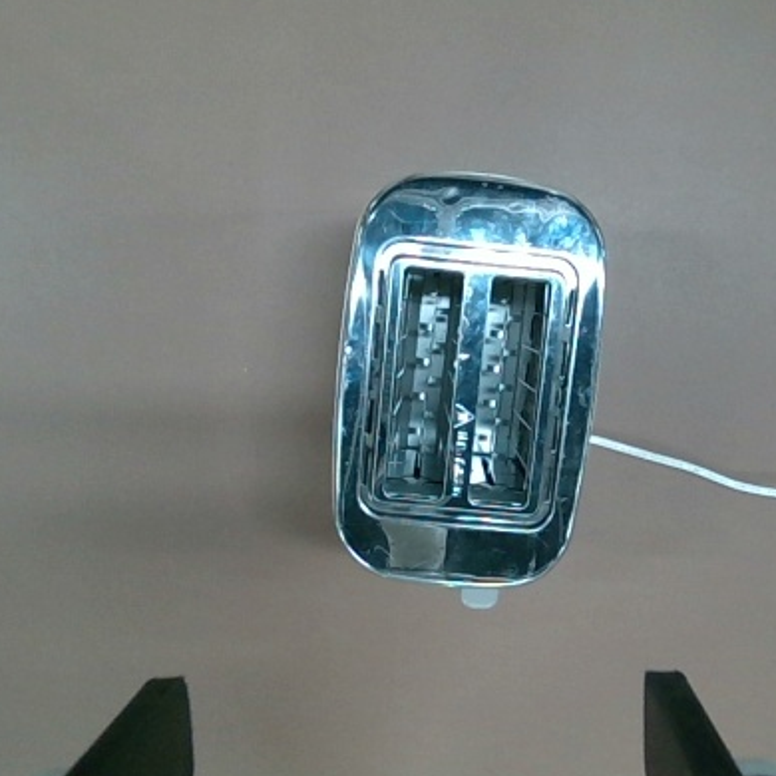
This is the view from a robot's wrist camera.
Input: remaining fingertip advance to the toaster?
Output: 30cm.
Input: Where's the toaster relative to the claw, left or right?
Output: Right.
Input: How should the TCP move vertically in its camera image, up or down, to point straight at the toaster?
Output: Up.
